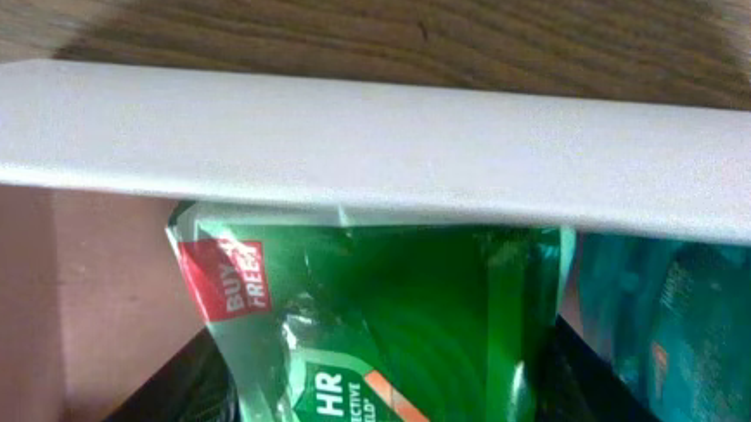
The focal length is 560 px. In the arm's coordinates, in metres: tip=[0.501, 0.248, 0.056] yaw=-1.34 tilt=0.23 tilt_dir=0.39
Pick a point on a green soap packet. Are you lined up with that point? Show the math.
Green soap packet: pixel (379, 329)
Spot straight below the gripper: (355, 342)
Gap right in the picture: about 0.004 m
Gap up in the picture: about 0.016 m
Picture right, in the arm's axes = (cos(yaw), sin(yaw)) = (cos(-1.34), sin(-1.34)) = (0.229, -0.973)
Picture up, in the arm's axes = (-sin(yaw), cos(yaw)) = (0.973, 0.229)
Move = gap right * picture right + gap up * picture up = 0.004 * (0.229, -0.973) + 0.016 * (0.973, 0.229) = (0.016, 0.000) m
Goal = tip + move = (0.501, 0.248) + (0.016, 0.000) = (0.517, 0.248) m
Distance to move = sqrt(0.016^2 + 0.000^2) = 0.016 m
Lined up (within 0.02 m)? 0.016 < 0.02, so yes
